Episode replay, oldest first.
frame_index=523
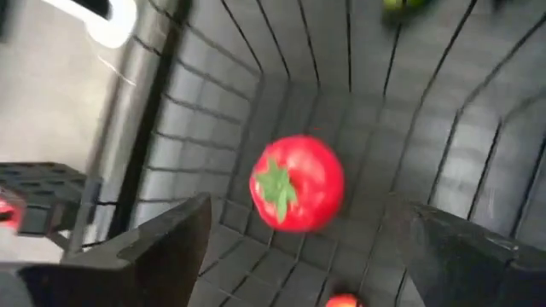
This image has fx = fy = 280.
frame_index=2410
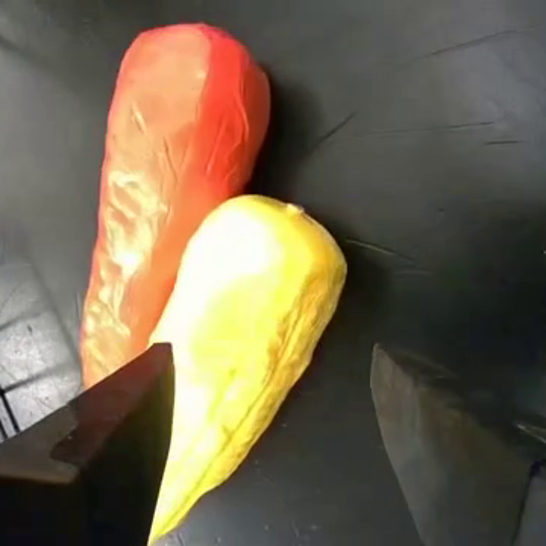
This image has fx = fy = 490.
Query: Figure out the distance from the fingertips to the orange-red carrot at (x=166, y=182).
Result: 2.0 inches
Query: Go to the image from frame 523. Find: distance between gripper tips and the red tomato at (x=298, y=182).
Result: 2.8 inches
